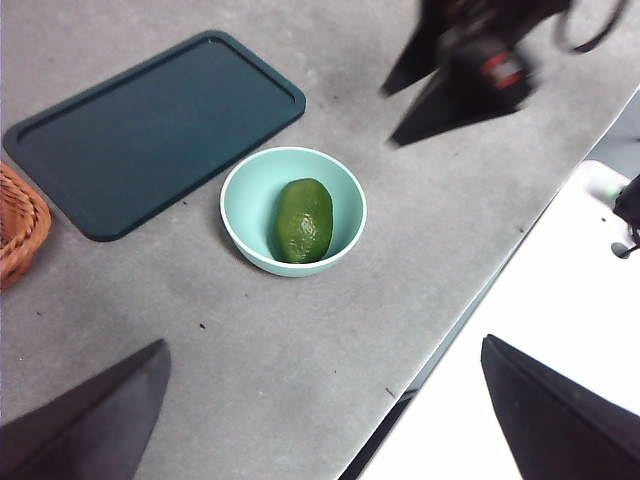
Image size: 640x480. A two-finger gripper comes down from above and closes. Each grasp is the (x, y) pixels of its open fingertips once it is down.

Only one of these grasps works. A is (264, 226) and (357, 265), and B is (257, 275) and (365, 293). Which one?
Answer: A

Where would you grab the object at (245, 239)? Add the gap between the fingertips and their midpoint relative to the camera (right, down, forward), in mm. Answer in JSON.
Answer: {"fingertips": [[267, 220], [365, 233]], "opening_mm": 90, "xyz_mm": [-10, -12, 412]}

